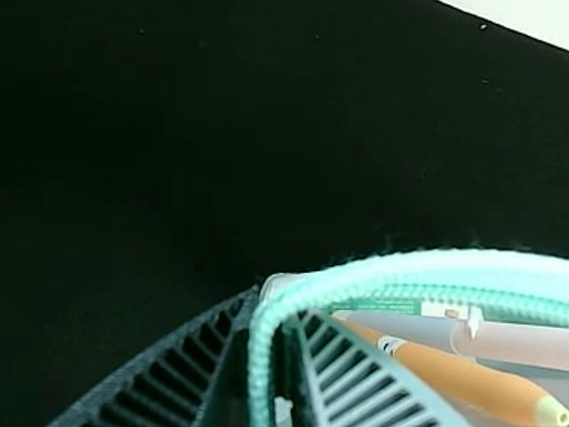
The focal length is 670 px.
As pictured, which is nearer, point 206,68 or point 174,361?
point 174,361

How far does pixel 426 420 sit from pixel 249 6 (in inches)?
9.71

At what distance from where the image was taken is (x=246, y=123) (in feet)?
0.961

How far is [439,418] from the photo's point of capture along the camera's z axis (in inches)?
3.87

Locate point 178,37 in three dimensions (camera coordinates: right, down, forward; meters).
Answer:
(-0.047, -0.077, 0.298)

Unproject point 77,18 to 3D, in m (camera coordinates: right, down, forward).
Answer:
(-0.089, -0.084, 0.293)

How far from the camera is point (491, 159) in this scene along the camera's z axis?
1.012 feet

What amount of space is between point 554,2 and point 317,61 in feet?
0.420

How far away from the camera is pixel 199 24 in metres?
0.302

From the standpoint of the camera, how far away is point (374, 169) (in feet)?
0.975

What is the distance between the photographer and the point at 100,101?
28.5 cm

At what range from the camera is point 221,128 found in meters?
0.291

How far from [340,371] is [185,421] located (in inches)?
1.01

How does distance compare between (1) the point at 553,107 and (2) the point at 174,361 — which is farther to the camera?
(1) the point at 553,107

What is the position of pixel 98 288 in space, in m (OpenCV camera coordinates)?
(-0.072, 0.029, 0.266)

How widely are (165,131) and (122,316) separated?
0.079m

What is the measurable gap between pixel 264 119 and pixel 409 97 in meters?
0.069

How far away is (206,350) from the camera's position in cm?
12.4

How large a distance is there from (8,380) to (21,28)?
14.3 centimetres

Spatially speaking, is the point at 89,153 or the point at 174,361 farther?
the point at 89,153

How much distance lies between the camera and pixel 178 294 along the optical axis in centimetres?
27.0
